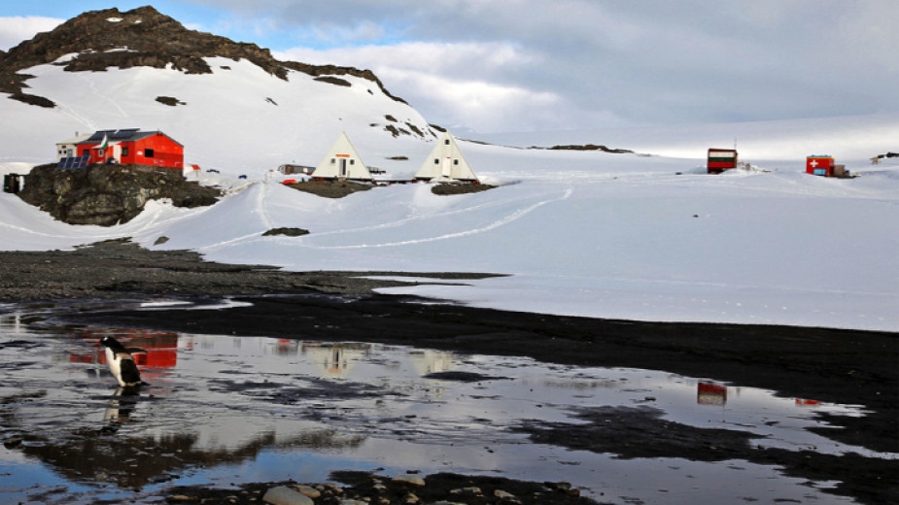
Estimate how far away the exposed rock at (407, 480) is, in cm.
895.3
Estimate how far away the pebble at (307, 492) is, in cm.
835.9
